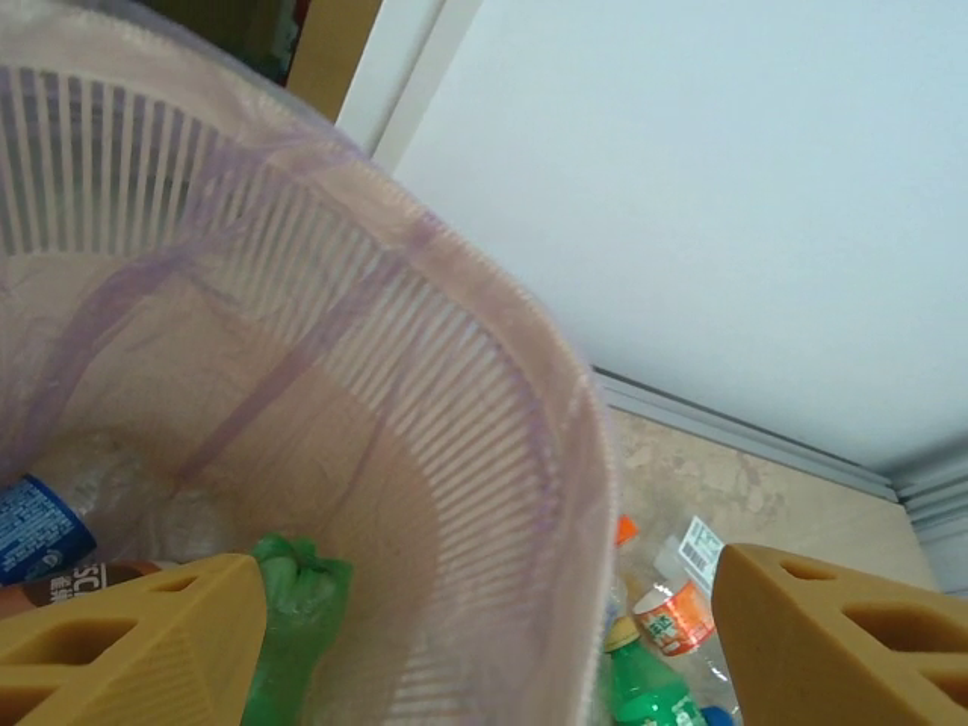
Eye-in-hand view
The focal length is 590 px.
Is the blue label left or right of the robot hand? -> Left
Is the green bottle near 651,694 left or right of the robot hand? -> Right
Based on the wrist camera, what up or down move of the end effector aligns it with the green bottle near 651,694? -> 34.2 centimeters down
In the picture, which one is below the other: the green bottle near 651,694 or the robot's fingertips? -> The green bottle near 651,694
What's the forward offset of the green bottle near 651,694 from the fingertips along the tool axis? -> Approximately 21.2 centimeters
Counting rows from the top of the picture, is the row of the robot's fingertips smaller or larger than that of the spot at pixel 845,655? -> Smaller
